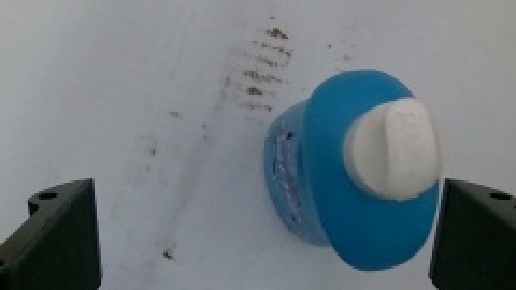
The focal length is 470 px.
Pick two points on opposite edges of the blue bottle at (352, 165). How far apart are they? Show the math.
Physical span ≈ 7.9 cm
Edge pixels: (352, 71), (352, 265)
Span in the image = 265 − 71 = 194 px
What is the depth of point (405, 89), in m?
0.183
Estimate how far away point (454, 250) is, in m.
0.100
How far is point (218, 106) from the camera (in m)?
0.344
